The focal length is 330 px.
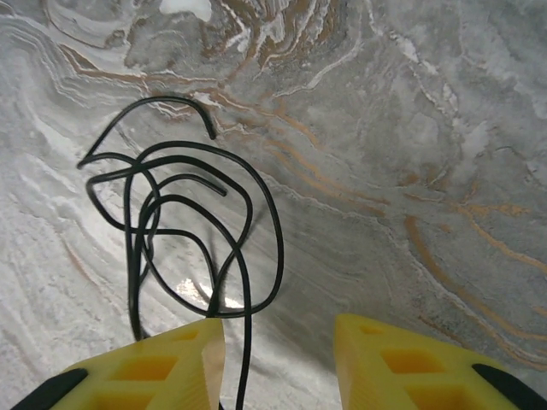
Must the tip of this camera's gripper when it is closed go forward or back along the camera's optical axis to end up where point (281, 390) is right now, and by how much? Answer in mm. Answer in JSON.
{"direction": "forward", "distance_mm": 18}

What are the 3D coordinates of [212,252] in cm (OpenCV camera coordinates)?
(-2.2, 1.6, 11.7)

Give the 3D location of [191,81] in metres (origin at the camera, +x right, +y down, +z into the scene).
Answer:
(-0.029, -0.043, 0.116)

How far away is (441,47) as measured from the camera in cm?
9.1

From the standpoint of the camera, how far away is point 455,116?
9.1 cm

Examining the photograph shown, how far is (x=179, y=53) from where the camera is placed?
117mm

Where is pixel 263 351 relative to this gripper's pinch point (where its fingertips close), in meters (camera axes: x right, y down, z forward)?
(-0.005, 0.014, 0.019)

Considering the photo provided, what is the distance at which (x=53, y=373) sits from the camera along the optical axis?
0.475ft

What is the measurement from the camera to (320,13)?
10.1 centimetres

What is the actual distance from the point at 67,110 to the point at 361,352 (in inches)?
5.50

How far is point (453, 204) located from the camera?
9.2cm

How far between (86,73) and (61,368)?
125mm

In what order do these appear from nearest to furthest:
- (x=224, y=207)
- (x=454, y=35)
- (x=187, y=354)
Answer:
(x=187, y=354), (x=454, y=35), (x=224, y=207)

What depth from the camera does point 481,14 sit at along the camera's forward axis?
8.8 cm

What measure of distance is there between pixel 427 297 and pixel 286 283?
1.67 inches

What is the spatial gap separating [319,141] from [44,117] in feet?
0.386

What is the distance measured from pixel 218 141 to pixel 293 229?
0.039 m

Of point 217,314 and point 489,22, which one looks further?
point 217,314

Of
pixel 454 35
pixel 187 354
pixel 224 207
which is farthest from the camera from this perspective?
pixel 224 207

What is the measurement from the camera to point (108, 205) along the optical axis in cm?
13.0

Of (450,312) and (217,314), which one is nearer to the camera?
(450,312)

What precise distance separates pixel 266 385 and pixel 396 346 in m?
0.059

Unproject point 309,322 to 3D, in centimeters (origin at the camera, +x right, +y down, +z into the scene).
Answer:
(1.1, 3.8, 10.7)

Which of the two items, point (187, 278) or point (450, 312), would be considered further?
point (187, 278)

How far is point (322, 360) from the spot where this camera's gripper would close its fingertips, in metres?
0.024

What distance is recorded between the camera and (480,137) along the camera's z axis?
8.9 cm

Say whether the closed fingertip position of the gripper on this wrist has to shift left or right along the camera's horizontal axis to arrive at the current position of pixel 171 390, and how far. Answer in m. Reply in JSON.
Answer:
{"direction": "left", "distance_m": 0.019}
